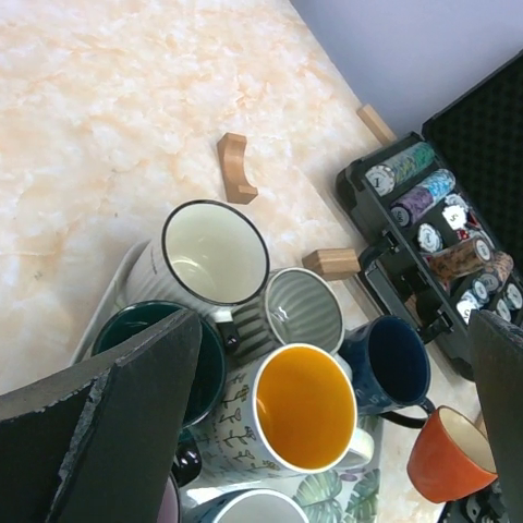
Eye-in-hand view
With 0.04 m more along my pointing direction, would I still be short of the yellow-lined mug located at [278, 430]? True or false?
True
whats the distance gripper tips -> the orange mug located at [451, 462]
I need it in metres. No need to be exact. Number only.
0.25
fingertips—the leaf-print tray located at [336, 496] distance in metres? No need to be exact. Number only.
0.36
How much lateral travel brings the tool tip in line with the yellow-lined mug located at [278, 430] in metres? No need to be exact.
left by 0.04
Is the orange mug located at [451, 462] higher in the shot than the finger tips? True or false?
False
